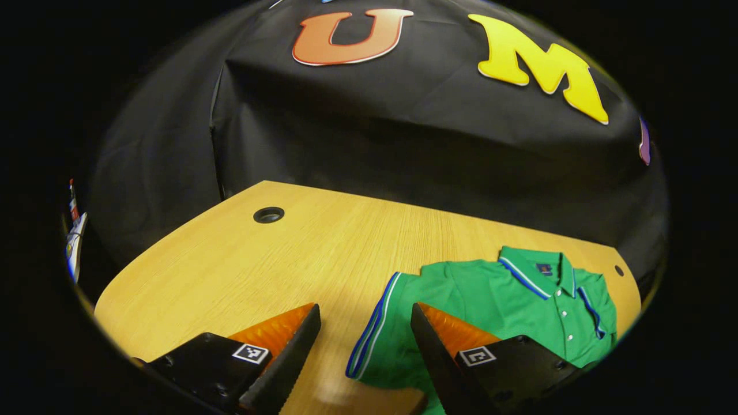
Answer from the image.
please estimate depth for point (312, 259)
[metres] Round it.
0.22 metres
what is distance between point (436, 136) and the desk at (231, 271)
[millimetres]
413 millimetres
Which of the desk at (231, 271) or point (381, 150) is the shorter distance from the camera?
the desk at (231, 271)
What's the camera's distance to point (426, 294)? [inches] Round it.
6 inches
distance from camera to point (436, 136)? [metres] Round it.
0.31 metres
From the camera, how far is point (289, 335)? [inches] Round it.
3 inches
